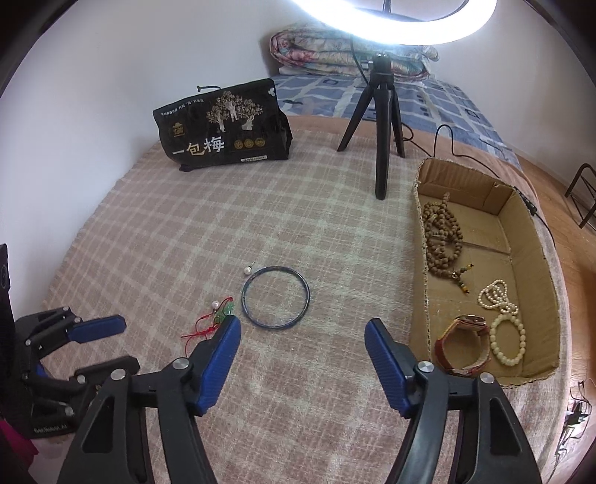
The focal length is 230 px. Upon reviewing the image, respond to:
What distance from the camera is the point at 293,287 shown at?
237 mm

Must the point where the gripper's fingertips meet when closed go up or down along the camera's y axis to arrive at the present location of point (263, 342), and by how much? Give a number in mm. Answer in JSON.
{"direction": "down", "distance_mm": 45}

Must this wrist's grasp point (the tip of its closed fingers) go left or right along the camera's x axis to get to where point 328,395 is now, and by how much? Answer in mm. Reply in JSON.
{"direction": "right", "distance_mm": 24}

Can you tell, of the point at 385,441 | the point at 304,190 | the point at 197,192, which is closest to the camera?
the point at 385,441

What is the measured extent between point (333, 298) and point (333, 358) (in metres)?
0.06

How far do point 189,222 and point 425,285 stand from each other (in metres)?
0.31

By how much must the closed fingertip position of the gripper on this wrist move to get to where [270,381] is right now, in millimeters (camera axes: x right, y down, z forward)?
(-28, 77, 59)

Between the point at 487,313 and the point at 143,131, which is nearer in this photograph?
the point at 487,313

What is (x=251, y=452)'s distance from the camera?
150 millimetres

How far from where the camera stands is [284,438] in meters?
0.16

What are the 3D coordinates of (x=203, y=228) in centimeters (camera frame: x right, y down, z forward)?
(-13.4, -4.2, 30.0)

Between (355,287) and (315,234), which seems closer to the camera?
(355,287)

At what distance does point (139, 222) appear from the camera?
326 millimetres

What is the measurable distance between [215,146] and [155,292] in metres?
0.26

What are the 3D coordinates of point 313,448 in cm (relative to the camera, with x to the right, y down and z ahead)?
(1.2, 16.6, 14.9)

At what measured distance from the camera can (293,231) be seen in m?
0.28

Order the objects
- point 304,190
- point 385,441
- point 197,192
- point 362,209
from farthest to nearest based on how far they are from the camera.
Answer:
point 197,192, point 304,190, point 362,209, point 385,441

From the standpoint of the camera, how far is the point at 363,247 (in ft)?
0.84

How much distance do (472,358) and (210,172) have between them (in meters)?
0.47

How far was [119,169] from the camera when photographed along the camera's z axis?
0.43 metres

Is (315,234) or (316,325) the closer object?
(316,325)

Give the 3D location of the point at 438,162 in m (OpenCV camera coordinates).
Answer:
(0.184, -0.128, 0.244)

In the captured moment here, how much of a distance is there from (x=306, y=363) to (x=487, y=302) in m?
0.21

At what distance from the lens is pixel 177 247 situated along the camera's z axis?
0.936 feet

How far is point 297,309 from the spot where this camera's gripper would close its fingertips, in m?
0.10

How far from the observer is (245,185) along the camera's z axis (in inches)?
13.38

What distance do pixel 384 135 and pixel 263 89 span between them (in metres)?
0.19
